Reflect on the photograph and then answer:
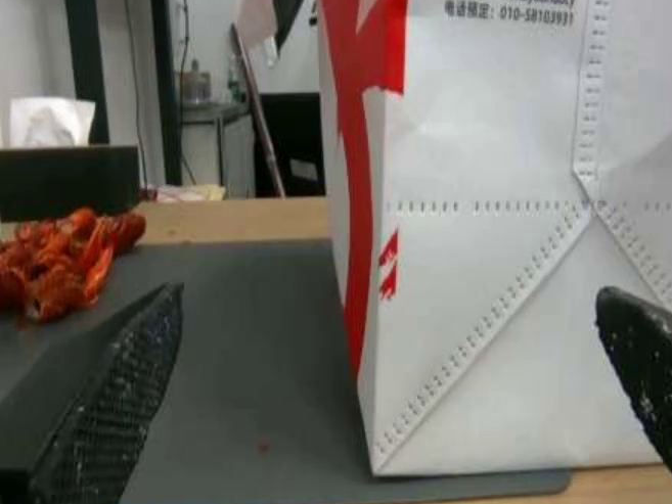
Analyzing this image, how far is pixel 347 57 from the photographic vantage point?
248mm

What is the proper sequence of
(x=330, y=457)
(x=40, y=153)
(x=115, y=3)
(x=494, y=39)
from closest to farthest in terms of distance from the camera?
(x=494, y=39), (x=330, y=457), (x=40, y=153), (x=115, y=3)

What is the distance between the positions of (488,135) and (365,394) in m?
0.104

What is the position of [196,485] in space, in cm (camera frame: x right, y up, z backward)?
(-6.3, -8.0, -22.5)

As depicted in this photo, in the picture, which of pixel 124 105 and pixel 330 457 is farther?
pixel 124 105

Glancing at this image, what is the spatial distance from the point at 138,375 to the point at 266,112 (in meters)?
2.852

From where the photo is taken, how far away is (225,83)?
2673 mm

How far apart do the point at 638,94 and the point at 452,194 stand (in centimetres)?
8.1

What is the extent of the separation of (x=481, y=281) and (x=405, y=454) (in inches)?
2.65

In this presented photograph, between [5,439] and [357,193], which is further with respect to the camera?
[357,193]

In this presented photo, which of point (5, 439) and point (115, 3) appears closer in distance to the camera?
point (5, 439)

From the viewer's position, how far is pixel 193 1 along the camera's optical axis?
2.550 m

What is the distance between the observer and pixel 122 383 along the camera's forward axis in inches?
3.60

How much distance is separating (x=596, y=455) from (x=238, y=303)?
0.287 m

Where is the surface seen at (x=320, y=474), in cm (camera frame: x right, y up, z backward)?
(-0.7, -7.9, -23.0)

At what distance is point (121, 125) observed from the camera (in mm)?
1176

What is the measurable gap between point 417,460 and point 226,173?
1965 mm

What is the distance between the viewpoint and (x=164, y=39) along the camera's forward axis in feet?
4.504

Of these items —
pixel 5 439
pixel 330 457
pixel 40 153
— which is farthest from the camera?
pixel 40 153

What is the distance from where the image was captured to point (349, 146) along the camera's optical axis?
255 mm

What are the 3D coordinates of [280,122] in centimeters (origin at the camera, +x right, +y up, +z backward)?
(-30.6, 54.3, -281.9)

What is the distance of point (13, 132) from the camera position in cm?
77.0

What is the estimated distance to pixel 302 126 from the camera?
274.2cm
